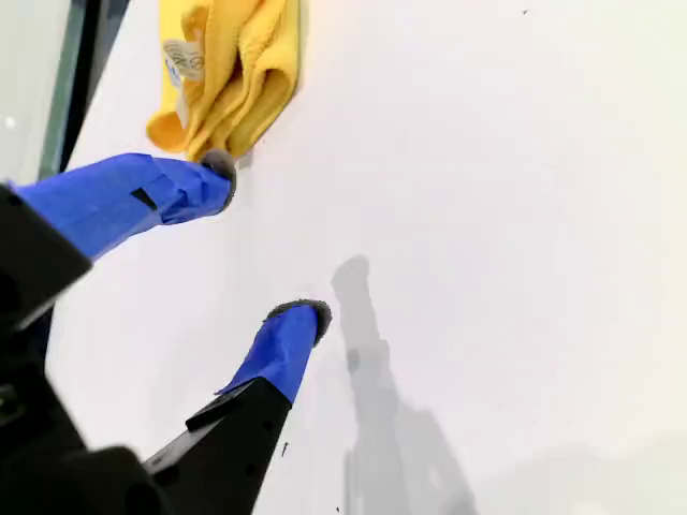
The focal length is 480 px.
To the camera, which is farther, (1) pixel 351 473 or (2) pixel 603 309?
(1) pixel 351 473

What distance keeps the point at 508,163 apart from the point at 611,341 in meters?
0.063

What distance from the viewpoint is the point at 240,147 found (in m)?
0.274

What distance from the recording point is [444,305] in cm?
16.5

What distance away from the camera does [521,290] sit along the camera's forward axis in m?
0.148

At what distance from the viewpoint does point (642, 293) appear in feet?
0.413

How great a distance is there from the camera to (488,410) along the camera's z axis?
0.149 m

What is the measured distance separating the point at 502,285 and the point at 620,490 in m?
0.061

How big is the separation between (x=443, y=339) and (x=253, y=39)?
0.584 ft

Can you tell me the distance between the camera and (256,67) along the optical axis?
0.245 m

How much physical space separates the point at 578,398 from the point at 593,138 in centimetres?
7.3

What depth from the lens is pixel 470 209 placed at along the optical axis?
0.165 m

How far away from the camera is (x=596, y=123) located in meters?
0.140

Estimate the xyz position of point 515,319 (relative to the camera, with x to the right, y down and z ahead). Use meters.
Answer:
(0.051, 0.019, 0.148)

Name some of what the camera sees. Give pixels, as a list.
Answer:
- small white tag (183, 58)

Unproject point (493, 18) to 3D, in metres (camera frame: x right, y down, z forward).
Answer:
(0.051, -0.084, 0.171)
